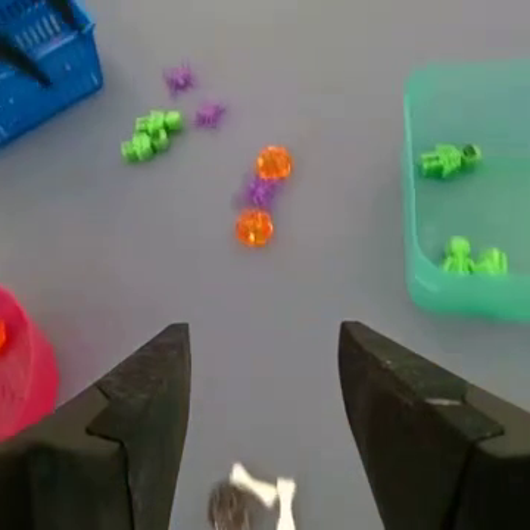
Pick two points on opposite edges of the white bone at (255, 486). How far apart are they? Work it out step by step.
Physical size: about 2.5 cm
Opposite edges: (231, 470), (275, 500)
Apparent size = sqrt((275 - 231)^2 + (500 - 470)^2) = 53 px
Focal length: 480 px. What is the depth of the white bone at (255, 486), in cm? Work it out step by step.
Depth = focal length * physical size / apparent size = 480 * 2.5 / 53 = 22.6 cm
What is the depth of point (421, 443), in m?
0.071
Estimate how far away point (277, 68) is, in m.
0.366
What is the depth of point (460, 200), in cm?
28.7
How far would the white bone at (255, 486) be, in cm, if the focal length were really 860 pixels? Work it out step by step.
Depth = focal length * physical size / apparent size = 860 * 2.5 / 53 = 40.6 cm
